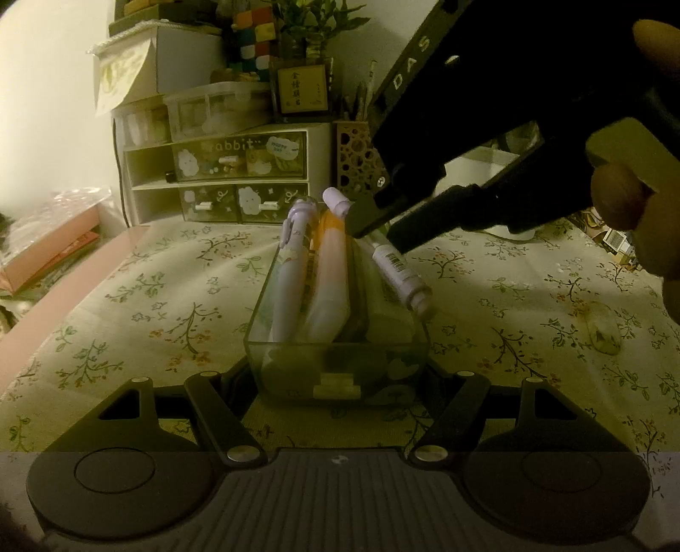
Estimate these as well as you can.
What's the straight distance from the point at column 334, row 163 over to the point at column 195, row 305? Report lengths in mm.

250 mm

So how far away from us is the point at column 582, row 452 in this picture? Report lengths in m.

0.049 m

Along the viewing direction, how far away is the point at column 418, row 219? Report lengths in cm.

14.5 cm

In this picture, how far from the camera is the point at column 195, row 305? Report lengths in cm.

19.4 cm

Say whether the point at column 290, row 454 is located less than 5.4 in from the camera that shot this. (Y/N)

Y

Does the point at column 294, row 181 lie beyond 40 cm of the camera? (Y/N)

N

